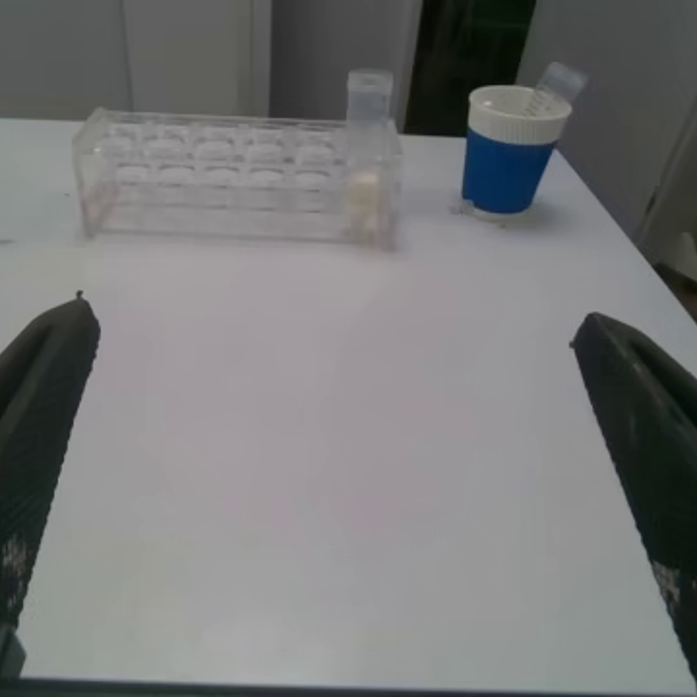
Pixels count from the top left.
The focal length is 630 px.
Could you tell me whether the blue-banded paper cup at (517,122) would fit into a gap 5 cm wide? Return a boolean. False
